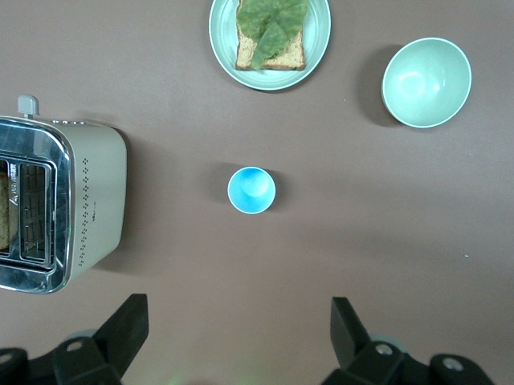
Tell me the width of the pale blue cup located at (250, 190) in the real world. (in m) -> Best guess: 0.08 meters.
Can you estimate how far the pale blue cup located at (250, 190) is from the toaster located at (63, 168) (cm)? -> They're about 30 centimeters apart.
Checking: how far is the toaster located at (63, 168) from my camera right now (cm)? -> Maybe 41 centimeters.
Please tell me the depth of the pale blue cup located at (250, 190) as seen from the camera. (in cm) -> I'd estimate 58 centimeters.
